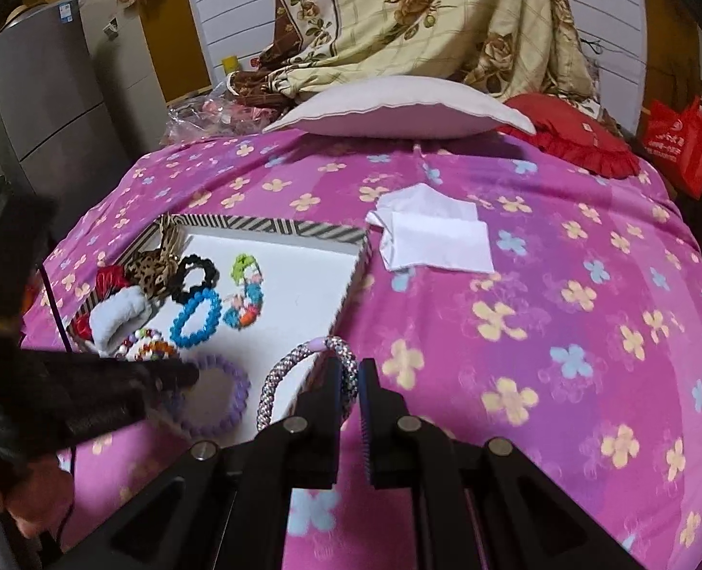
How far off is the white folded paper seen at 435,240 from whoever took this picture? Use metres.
0.286 metres
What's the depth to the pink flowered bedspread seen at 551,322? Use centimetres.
22.3 centimetres
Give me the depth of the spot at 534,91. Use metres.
0.600 metres
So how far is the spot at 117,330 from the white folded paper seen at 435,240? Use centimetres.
35.9 centimetres
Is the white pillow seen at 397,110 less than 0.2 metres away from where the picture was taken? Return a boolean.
false
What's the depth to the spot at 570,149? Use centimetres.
40.0 centimetres
